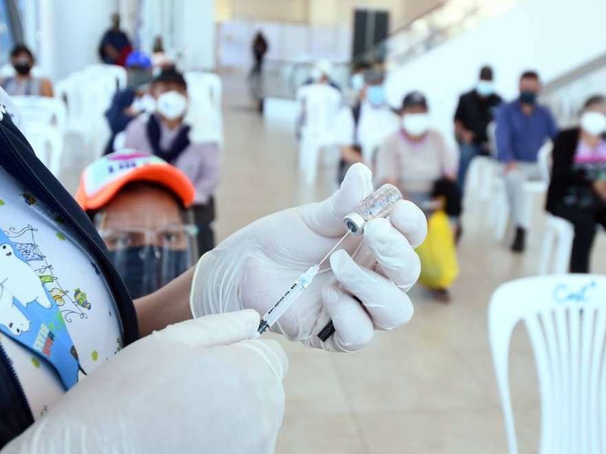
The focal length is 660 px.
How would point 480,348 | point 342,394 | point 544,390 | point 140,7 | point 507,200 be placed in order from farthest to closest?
point 140,7 → point 507,200 → point 480,348 → point 342,394 → point 544,390

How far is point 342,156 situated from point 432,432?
120 inches

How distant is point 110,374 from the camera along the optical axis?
545 mm

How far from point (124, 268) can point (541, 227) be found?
386 centimetres

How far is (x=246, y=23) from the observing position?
56.3ft

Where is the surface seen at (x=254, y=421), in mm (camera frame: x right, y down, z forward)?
(-41, 166, 568)

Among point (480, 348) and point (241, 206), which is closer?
point (480, 348)

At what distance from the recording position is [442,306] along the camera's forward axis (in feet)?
10.8

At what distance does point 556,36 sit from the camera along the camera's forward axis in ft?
20.4

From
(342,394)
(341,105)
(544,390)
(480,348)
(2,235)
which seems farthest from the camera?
(341,105)

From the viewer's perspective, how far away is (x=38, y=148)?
11.4 ft

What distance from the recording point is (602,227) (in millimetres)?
3379

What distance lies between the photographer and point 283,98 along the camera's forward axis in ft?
43.3

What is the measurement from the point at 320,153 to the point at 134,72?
242 centimetres

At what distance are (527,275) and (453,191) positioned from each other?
66 centimetres

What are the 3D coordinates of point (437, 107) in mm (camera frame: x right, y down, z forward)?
(1428, -1266, 7025)

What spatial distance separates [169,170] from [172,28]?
13.6m

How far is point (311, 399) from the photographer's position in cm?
234

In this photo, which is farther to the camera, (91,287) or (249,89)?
(249,89)

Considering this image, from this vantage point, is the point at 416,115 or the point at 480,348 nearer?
the point at 480,348

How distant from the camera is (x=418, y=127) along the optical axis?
365cm

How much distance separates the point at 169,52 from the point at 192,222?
1065 cm

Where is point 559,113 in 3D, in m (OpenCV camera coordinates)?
(4.80, -2.13, 12.35)
